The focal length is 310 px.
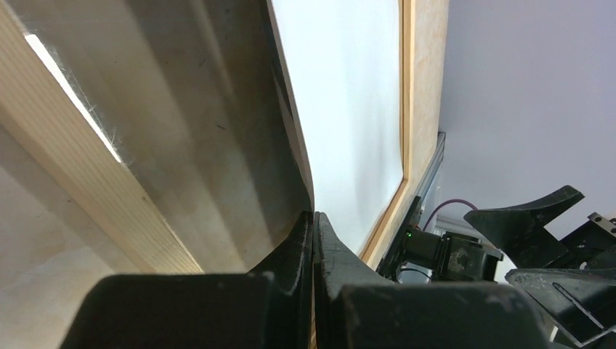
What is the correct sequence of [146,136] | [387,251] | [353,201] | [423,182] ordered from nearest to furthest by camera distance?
[146,136] < [353,201] < [387,251] < [423,182]

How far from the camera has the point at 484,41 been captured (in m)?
0.574

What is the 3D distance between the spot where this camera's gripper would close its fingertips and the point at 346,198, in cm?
17.8

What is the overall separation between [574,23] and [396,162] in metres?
0.376

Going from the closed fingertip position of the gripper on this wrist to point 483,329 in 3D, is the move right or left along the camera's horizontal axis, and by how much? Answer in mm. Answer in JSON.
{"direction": "right", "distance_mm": 16}

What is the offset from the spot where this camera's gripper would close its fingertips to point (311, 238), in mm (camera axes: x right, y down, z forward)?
(0, 2, -44)

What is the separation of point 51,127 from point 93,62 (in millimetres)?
27

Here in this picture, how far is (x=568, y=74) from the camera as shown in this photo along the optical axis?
547 millimetres

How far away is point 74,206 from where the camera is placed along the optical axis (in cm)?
11.5

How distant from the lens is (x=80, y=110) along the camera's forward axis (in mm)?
110

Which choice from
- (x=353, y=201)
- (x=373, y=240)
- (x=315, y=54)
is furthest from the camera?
(x=373, y=240)

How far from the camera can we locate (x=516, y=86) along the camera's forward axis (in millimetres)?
598

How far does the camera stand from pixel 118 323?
30mm

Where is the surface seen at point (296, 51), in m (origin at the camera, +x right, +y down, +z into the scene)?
(-0.011, -0.076, 0.194)

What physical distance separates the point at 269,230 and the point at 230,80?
0.108 metres

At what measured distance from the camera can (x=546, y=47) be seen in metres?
0.537

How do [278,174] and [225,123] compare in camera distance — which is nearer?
[225,123]

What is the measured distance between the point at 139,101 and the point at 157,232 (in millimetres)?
60

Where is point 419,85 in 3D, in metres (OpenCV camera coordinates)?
(0.161, -0.135, 0.473)

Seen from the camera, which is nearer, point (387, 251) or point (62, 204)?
point (62, 204)

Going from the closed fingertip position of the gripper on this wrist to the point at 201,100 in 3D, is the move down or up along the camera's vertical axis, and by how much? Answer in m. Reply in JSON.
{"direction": "up", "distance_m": 0.055}

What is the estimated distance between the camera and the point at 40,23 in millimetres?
96

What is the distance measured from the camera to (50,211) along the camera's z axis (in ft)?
0.356

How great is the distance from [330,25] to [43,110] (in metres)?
0.178

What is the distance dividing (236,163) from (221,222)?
35mm

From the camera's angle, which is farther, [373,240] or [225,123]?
[373,240]

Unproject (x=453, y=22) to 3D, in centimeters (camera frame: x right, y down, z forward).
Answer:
(26.1, -28.1, 57.8)
